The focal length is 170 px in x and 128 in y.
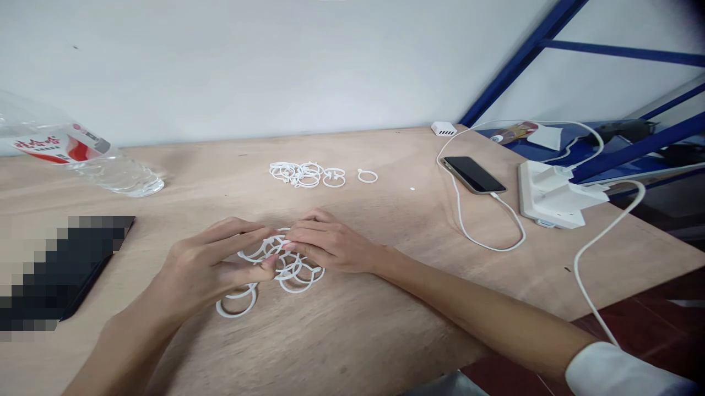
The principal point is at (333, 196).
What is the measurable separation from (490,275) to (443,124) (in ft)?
1.81

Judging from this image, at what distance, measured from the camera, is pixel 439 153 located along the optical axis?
0.46m

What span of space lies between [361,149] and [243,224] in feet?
1.21

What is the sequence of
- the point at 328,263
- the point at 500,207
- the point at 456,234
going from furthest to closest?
1. the point at 500,207
2. the point at 456,234
3. the point at 328,263

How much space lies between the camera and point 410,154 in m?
0.44

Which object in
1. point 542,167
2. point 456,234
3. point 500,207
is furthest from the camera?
point 542,167

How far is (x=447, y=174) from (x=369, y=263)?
34.6 cm

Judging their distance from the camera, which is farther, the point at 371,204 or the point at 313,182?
the point at 313,182

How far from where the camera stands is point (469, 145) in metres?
0.49

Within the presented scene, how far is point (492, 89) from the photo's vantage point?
19.95 inches

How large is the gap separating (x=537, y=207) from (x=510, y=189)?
8.0 cm

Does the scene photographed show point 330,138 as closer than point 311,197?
No

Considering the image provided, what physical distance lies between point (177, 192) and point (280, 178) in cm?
19.7

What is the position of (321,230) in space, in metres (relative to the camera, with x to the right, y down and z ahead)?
(-0.015, 0.054, 0.205)

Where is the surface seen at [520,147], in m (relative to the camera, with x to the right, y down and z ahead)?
(0.690, -0.241, 0.629)

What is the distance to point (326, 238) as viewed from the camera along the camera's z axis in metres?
0.19

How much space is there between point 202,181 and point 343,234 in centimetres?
33.3

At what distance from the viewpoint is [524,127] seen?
21.93 inches

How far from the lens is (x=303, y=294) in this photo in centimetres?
21.5

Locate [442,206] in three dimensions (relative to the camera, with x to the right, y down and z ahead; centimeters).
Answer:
(21.0, 2.6, 32.8)

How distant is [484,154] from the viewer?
0.46 m

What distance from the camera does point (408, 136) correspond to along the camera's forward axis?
1.671 feet

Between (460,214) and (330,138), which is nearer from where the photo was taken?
(460,214)
